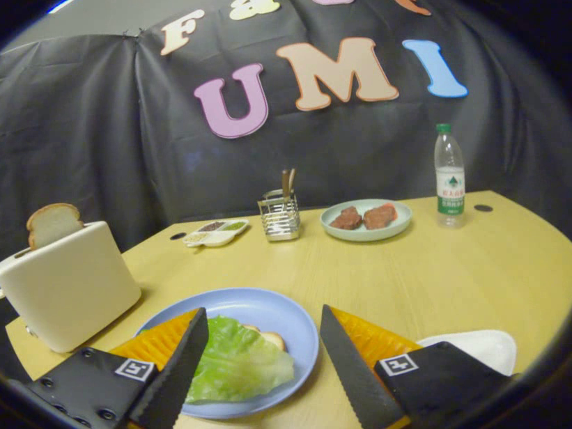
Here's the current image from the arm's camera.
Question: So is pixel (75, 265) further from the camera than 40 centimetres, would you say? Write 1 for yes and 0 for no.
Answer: 0

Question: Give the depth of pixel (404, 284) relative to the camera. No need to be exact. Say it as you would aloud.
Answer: Twenty-eight centimetres.

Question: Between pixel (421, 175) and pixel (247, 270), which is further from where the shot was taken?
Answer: Pixel (421, 175).

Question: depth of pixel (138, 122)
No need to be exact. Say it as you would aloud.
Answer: Eighty-four centimetres.

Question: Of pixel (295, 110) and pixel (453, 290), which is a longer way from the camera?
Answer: Pixel (295, 110).

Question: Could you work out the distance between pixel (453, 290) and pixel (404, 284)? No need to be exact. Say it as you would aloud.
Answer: Eight centimetres.

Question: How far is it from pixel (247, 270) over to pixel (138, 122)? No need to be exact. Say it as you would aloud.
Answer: Ninety-nine centimetres.

